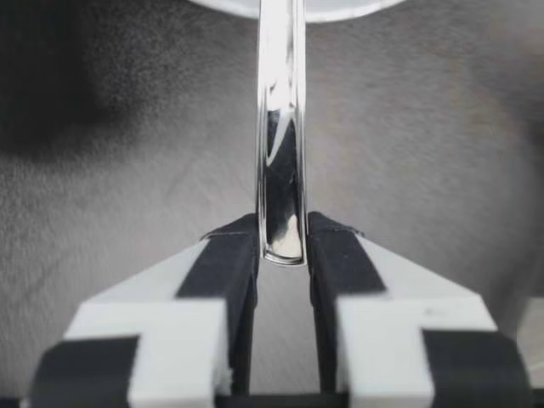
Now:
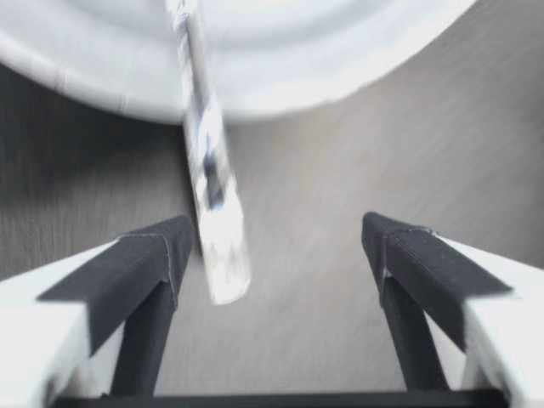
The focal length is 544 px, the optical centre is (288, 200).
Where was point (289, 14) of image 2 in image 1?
out of view
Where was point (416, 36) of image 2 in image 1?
out of view
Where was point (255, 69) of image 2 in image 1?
out of view
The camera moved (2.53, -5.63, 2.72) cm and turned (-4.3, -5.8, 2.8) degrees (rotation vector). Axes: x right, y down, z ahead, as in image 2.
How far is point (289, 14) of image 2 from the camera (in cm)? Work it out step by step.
In image 1: out of view, so can't triangulate
Estimated depth ≈ 19.0 cm
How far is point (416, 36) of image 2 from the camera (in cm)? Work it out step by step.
In image 1: out of view, so can't triangulate
Estimated depth ≈ 19.9 cm
